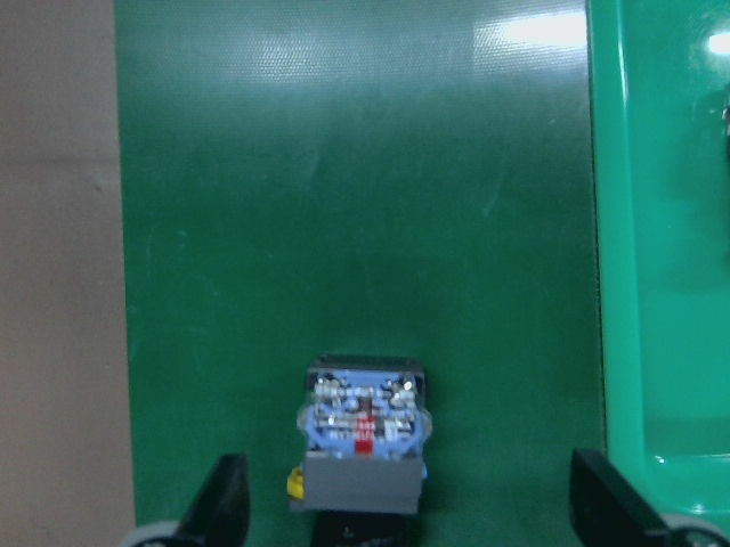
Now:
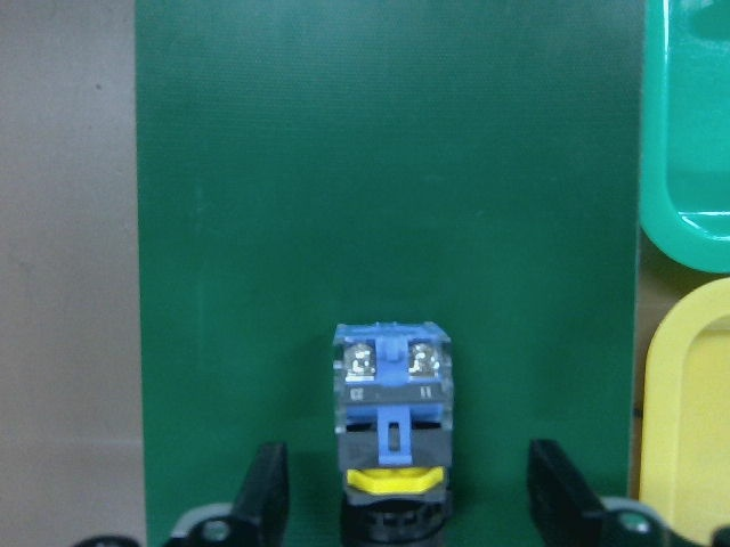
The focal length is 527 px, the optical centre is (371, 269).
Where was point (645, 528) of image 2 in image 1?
on the gripper
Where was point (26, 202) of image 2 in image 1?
[47, 468]
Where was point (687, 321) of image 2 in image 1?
out of view
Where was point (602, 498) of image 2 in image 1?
on the gripper
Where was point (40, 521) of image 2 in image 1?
out of view
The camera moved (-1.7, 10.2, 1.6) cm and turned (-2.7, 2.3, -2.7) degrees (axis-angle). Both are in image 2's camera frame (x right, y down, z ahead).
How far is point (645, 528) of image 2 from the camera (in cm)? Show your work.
In image 1: it moves with the camera, so can't triangulate
Estimated depth ≈ 10.4 cm
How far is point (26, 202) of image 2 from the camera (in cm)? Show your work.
In image 1: (47, 468)
Lens distortion: small
Corrected for the turn = (47, 468) rotated by (2.7, -2.3, 2.7) degrees = (14, 429)
Disparity in y = 429 - 202 = 227 px
Pixels from centre = 429 - 269 = 160 px
Depth = (focal length × move down - pixels from centre × move ahead) / disparity = (527 × 10.2 - 160 × 1.6) / 227 = (5375.4 - 256) / 227 = 5119.4 / 227 = 22.6 cm
